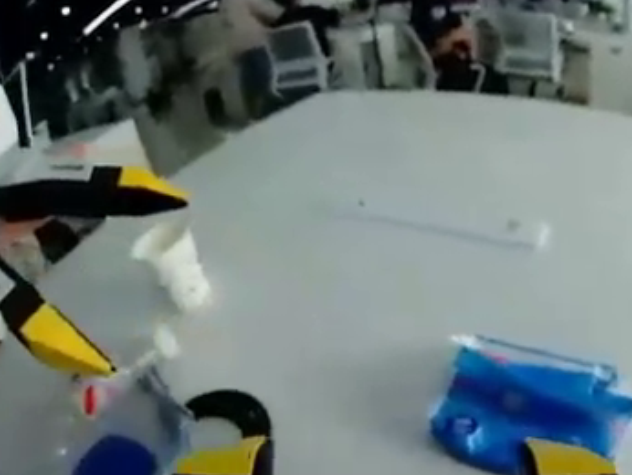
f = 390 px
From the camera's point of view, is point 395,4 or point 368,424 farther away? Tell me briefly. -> Probably point 395,4.
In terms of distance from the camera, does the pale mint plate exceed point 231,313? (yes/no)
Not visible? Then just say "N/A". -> N/A
